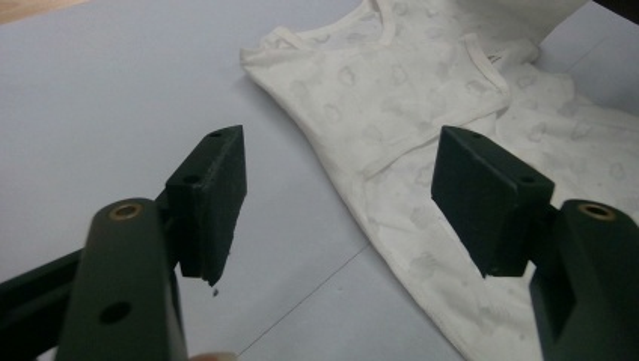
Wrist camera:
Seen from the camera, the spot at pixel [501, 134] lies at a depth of 0.24 m.
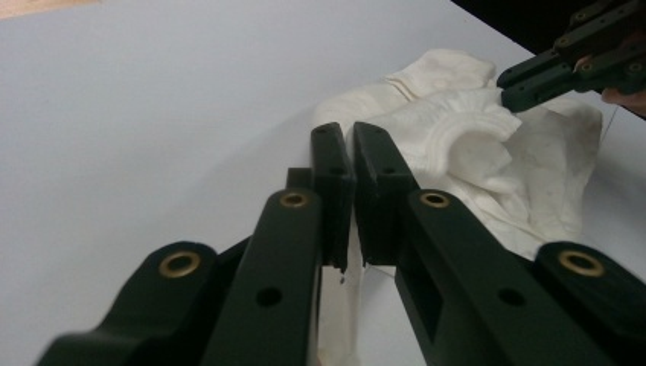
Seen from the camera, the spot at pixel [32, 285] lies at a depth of 0.15 m.
